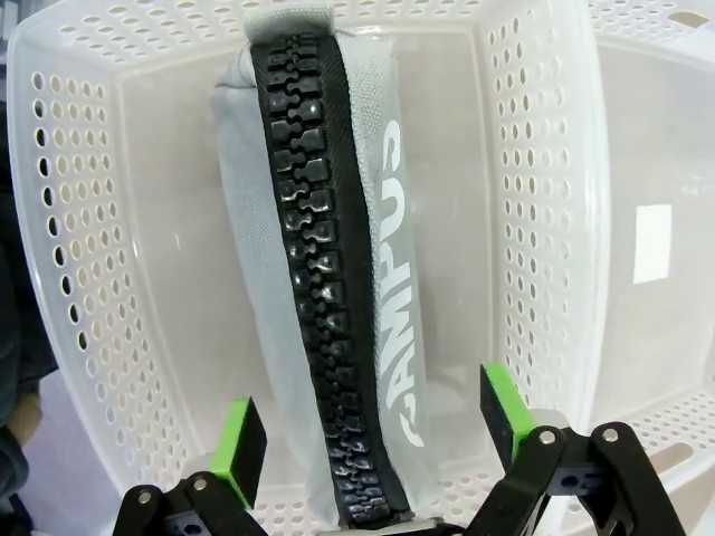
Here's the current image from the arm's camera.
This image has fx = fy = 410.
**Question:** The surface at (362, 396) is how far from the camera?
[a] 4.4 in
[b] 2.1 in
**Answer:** a

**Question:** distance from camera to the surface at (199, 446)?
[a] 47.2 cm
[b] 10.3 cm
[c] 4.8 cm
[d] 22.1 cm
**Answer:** d

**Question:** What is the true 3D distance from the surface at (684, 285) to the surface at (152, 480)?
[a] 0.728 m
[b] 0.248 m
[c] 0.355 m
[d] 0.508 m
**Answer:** c

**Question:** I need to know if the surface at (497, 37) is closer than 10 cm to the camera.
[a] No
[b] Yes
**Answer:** a

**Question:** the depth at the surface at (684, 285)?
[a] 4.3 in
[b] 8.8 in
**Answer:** b

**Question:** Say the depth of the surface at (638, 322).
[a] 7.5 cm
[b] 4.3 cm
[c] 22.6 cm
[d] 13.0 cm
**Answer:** c

